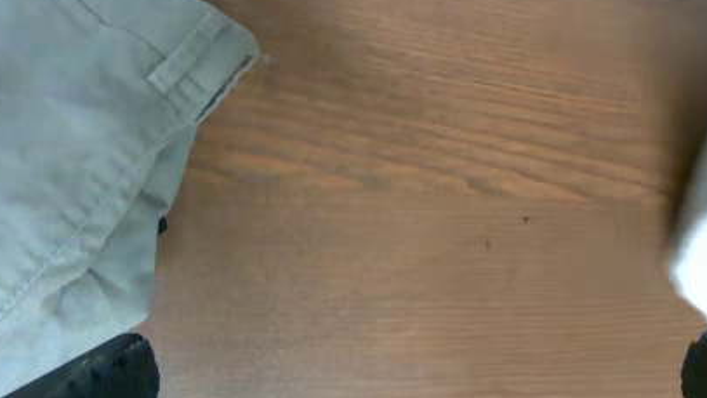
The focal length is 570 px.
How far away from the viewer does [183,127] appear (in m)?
0.274

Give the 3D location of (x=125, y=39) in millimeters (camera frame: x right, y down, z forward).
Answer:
(-103, -73, 266)

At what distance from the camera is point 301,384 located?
362mm

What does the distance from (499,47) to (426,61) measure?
6.8 cm

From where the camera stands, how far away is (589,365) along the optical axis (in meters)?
0.412

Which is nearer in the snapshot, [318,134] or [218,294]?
[218,294]

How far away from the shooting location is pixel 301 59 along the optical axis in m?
0.401

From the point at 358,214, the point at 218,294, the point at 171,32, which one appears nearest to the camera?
the point at 171,32

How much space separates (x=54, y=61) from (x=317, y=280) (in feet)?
0.645

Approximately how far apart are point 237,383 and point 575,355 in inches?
9.48

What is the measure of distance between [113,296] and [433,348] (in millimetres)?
208

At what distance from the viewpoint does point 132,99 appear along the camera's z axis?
0.257 m

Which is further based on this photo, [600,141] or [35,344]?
[600,141]

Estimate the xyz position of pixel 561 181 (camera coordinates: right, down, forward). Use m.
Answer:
(0.167, -0.014, 0.436)

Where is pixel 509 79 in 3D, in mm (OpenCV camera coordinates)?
(127, -97, 442)

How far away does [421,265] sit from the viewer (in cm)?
39.5

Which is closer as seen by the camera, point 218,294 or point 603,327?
point 218,294

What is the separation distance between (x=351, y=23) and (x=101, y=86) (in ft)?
0.696

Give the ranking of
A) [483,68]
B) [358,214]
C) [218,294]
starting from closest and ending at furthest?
1. [218,294]
2. [358,214]
3. [483,68]

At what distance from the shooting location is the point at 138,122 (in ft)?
0.845

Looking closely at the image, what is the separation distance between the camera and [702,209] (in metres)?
0.434

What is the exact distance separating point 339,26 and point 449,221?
0.164 m

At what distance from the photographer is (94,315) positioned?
0.861 ft
